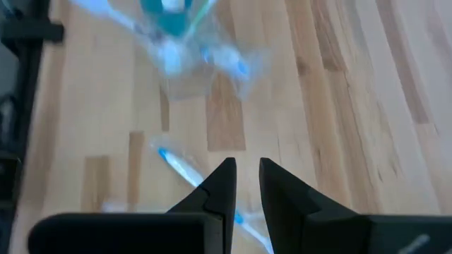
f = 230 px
Operator: How far away from the fingertips is the blue-headed brush at pixel [179, 166]?
Robot: 6.1 in
